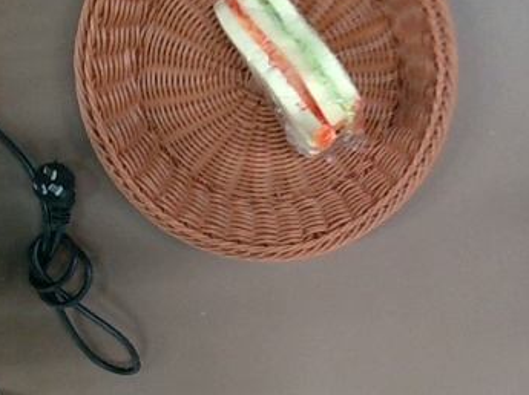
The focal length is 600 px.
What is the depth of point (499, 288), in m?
0.58
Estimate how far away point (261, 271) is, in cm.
57.4
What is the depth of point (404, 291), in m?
0.58
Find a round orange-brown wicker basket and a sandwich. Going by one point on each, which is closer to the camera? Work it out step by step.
Round orange-brown wicker basket: at (186, 133), depth ≈ 51.2 cm
Sandwich: at (308, 84), depth ≈ 40.2 cm
Compare the depths: 40.2 < 51.2
Answer: sandwich
